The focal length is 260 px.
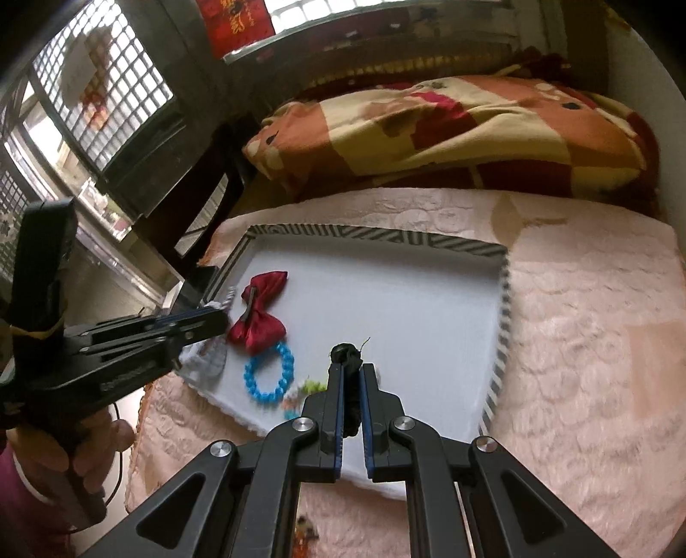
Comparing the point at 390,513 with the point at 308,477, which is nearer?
the point at 308,477

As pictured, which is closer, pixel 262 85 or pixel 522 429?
pixel 522 429

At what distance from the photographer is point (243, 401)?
24.7 cm

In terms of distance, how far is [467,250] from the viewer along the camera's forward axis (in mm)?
233

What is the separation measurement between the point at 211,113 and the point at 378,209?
0.588 m

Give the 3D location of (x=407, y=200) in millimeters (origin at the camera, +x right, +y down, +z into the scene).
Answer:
(73, -122, 291)

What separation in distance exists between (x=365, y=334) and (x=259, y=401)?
125mm

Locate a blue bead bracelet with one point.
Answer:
(270, 374)

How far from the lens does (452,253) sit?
0.801ft

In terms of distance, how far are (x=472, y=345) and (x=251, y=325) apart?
0.221 meters

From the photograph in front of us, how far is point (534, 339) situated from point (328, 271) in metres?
0.227

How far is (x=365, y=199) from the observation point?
309 mm

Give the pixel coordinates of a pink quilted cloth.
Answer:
(579, 344)

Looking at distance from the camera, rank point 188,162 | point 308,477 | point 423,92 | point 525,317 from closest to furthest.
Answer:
1. point 308,477
2. point 525,317
3. point 423,92
4. point 188,162

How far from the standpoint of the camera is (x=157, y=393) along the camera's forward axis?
0.288 metres

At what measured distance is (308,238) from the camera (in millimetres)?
319

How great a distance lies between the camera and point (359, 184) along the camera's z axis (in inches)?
12.81

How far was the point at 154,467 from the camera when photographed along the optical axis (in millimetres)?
231

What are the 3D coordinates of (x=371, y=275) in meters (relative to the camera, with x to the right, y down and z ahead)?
(0.028, -0.029, 0.276)
